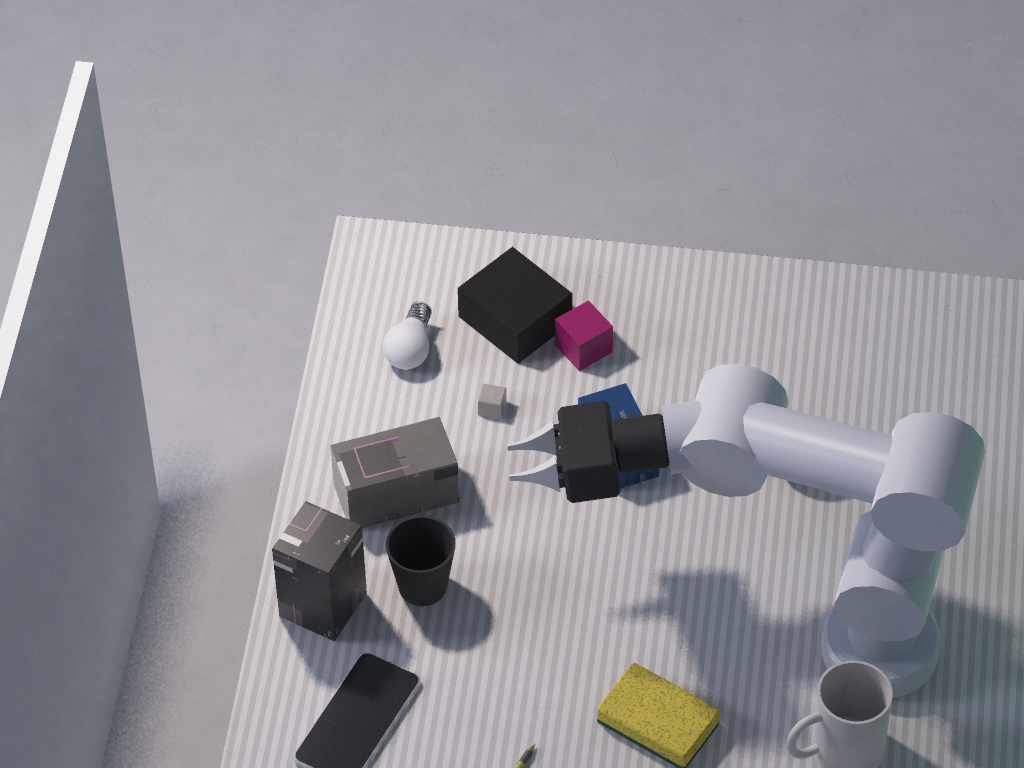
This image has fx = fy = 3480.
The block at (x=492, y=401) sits 3.87 m from the camera.
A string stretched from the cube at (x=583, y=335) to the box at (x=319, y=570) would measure 0.47 m.
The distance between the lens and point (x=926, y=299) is 3.99 m.
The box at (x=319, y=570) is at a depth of 3.61 m.
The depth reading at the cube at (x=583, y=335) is 3.90 m.
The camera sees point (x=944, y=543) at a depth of 3.43 m.
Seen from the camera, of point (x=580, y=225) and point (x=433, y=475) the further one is point (x=580, y=225).
